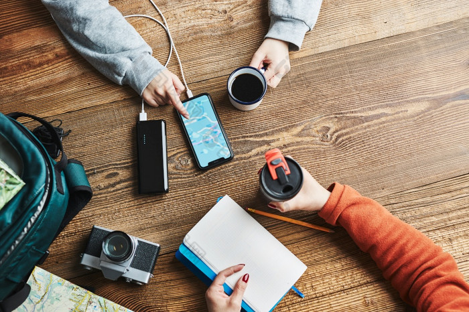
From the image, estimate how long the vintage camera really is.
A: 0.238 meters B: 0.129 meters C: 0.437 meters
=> B: 0.129 meters
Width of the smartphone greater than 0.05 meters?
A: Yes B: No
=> A: Yes
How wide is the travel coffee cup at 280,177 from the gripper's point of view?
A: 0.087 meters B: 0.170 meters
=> A: 0.087 meters
